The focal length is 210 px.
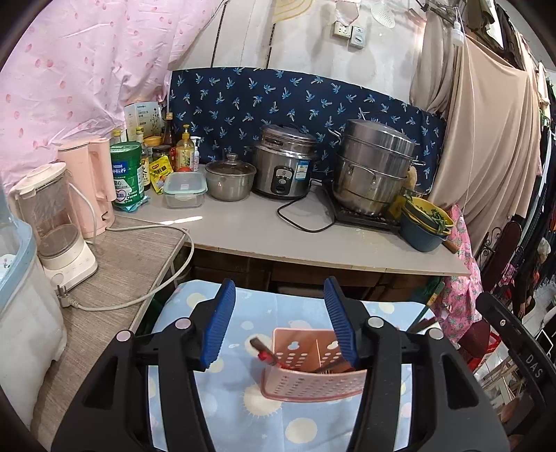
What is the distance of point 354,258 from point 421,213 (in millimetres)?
318

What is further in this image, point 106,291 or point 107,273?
point 107,273

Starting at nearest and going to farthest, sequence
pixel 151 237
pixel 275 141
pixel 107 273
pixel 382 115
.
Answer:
pixel 107 273, pixel 151 237, pixel 275 141, pixel 382 115

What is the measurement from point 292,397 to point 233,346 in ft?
0.465

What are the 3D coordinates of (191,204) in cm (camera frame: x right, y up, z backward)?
(-28.0, 6.7, -64.6)

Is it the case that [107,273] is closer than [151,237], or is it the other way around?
[107,273]

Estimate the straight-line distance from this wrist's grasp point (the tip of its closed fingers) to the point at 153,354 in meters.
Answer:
0.086

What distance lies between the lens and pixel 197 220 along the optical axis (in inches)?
23.94

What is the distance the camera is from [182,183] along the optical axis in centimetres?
65.2

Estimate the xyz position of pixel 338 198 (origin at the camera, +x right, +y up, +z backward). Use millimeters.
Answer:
(224, 101, -767)

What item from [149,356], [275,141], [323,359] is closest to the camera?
[149,356]

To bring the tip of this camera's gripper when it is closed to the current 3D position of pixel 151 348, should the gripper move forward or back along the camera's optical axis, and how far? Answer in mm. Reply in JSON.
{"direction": "back", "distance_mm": 67}

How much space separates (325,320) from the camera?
42.3 centimetres

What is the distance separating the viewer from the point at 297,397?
0.254m

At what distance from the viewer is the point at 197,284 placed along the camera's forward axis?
456mm

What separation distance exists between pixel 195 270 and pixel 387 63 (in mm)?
1363

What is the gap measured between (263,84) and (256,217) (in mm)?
617

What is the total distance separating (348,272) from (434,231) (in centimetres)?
35.0

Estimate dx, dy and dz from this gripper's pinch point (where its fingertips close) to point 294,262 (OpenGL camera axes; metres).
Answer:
(0.042, -0.059, -0.412)

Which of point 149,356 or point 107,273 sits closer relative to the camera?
point 149,356

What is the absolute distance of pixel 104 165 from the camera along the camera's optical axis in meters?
0.344

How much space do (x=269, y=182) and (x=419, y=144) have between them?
794 millimetres

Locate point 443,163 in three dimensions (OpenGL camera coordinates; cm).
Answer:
(84.6, 31.7, -81.9)

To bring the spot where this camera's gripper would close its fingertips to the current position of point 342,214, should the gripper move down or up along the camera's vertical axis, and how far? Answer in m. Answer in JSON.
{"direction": "up", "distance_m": 0.075}

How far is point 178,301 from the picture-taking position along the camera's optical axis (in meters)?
0.400

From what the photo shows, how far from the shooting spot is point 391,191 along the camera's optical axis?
678mm

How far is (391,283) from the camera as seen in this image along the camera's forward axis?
772 mm
